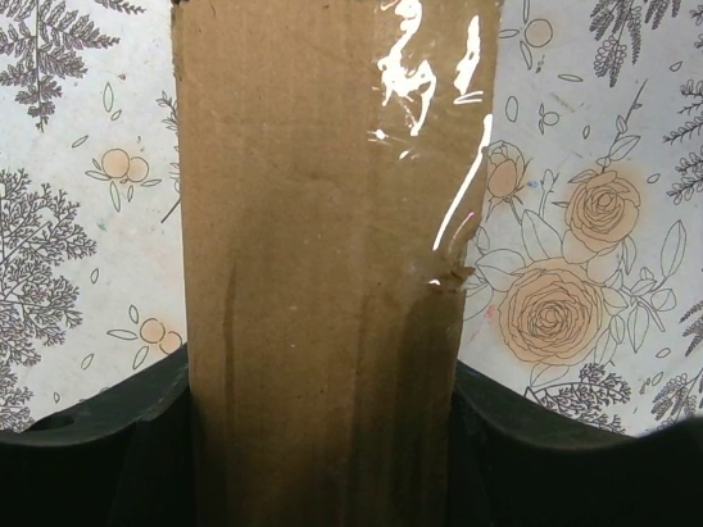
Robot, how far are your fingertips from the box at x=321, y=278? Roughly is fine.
Around 7 cm to the box at x=321, y=278.

